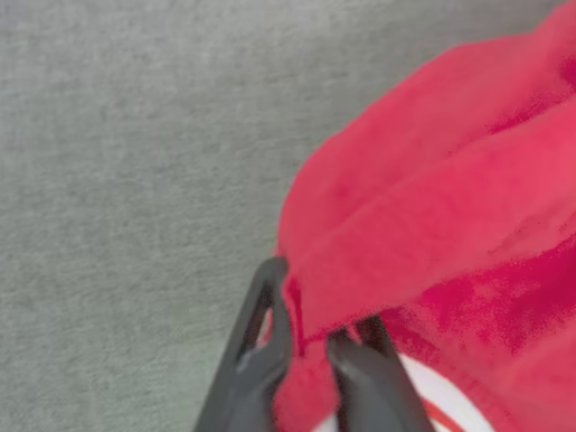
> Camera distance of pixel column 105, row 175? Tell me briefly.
Approximately 0.161m.
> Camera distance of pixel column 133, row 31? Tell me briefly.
Approximately 0.162m.
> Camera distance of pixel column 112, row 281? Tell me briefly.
Approximately 0.162m.
